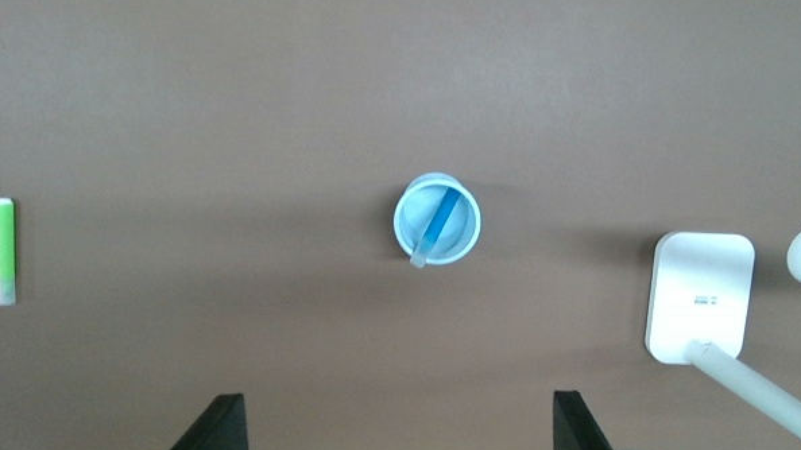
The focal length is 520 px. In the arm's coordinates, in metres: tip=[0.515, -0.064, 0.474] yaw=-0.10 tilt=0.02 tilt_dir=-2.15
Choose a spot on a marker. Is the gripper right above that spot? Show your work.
Marker: pixel (437, 222)
Where the gripper would land: (426, 207)
Error right in the picture ≈ 0.013 m
Error up in the picture ≈ -0.012 m
Picture right, in the arm's axes = (cos(yaw), sin(yaw)) = (cos(-0.10), sin(-0.10)) = (0.995, -0.100)
Picture up, in the arm's axes = (-sin(yaw), cos(yaw)) = (0.100, 0.995)
Move = error right × picture right + error up × picture up = 0.013 × (0.995, -0.100) + (-0.012) × (0.100, 0.995) = (0.012, -0.013) m
Target = tip + move = (0.515, -0.064) + (0.012, -0.013) = (0.527, -0.077) m
Distance to move = √(0.012² + (-0.013)²) = 0.018 m
Lined up (within 0.02 m)? 0.018 < 0.02, so yes
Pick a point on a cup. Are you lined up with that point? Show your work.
Cup: pixel (459, 239)
Where the gripper would land: (426, 207)
Error right in the picture ≈ 0.037 m
Error up in the picture ≈ -0.032 m
Picture right, in the arm's axes = (cos(yaw), sin(yaw)) = (cos(-0.10), sin(-0.10)) = (0.995, -0.100)
Picture up, in the arm's axes = (-sin(yaw), cos(yaw)) = (0.100, 0.995)
Move = error right × picture right + error up × picture up = 0.037 × (0.995, -0.100) + (-0.032) × (0.100, 0.995) = (0.034, -0.036) m
Target = tip + move = (0.515, -0.064) + (0.034, -0.036) = (0.549, -0.100) m
Distance to move = √(0.034² + (-0.036)²) = 0.050 m
Lined up (within 0.02 m)? 0.050 ≥ 0.02, so no
